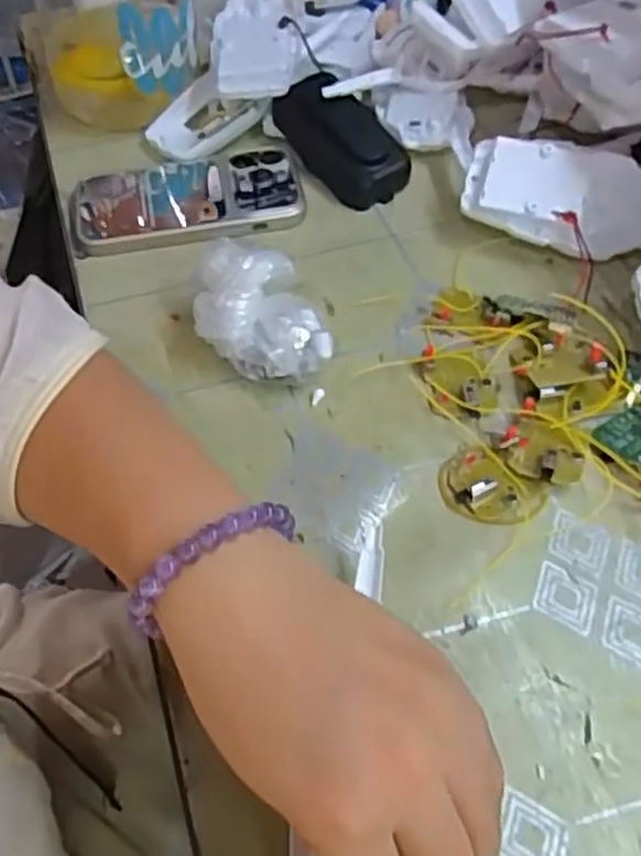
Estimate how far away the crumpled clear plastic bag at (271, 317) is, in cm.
39.9
